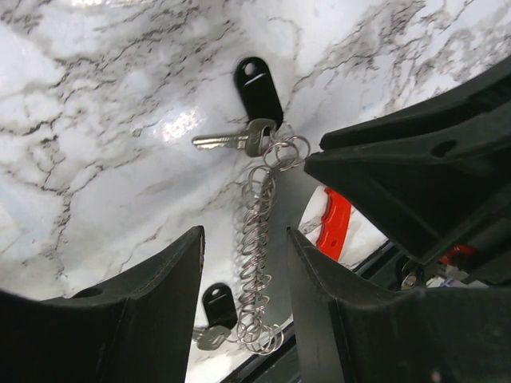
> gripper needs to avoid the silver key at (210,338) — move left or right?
right
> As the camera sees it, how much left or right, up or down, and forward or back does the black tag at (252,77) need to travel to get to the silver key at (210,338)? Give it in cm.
left 3.3 centimeters; down 17.3 centimeters; forward 6.0 centimeters
